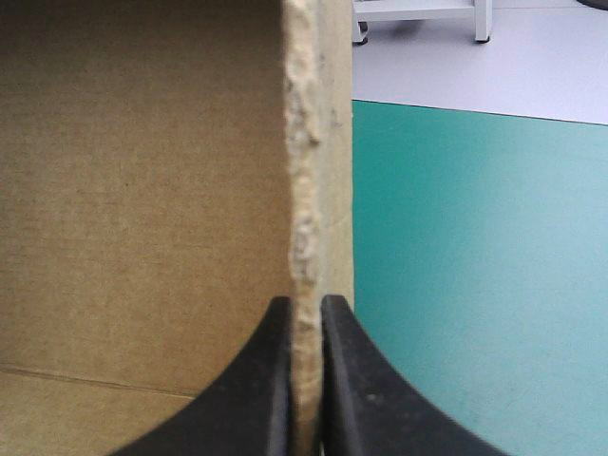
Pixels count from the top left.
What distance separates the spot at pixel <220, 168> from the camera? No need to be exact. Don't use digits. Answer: nineteen centimetres
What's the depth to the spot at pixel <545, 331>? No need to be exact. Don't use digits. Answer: thirty-eight centimetres
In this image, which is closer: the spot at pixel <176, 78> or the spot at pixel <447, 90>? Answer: the spot at pixel <176, 78>
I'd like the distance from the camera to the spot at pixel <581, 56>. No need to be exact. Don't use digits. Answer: one hundred fifty-five centimetres
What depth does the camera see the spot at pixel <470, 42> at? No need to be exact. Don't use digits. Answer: one hundred seventy-seven centimetres
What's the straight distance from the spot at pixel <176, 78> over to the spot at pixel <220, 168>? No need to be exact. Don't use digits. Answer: four centimetres
